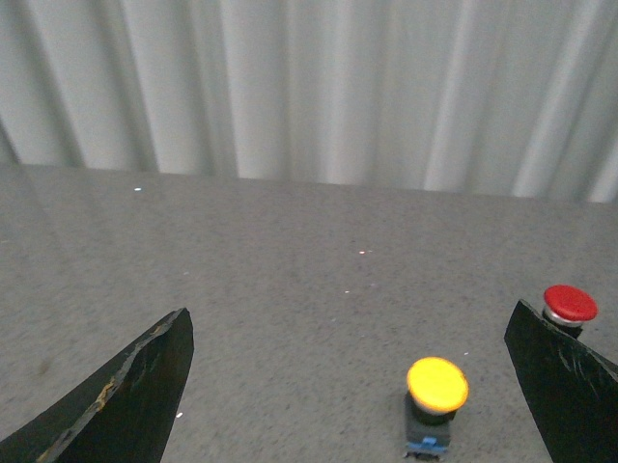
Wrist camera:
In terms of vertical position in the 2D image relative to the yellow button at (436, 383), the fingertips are further up.
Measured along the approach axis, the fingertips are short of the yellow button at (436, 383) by 9 cm.
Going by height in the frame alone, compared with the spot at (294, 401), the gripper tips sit higher.
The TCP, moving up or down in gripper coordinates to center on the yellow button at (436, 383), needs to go 14 cm down.
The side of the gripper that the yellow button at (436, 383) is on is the right.
